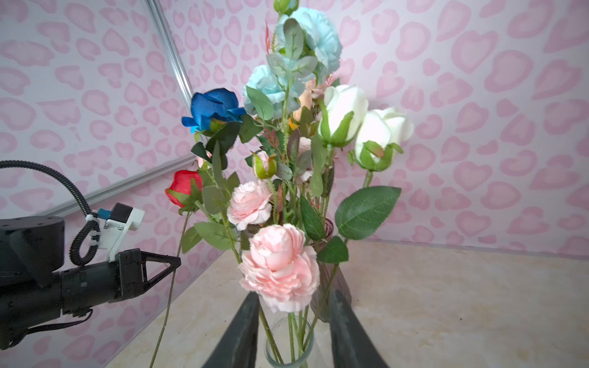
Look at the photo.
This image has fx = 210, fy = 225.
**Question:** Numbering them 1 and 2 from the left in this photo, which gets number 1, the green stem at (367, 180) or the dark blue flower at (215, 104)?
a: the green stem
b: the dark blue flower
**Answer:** b

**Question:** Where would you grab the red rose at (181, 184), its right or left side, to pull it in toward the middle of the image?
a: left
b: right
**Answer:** b

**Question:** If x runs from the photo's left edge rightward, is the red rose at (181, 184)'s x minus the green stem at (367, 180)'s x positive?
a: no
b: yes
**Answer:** a

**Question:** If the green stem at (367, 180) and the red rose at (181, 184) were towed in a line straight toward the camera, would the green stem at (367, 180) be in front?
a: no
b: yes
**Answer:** b

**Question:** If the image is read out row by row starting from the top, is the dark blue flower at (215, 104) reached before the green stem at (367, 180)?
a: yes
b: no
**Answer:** a

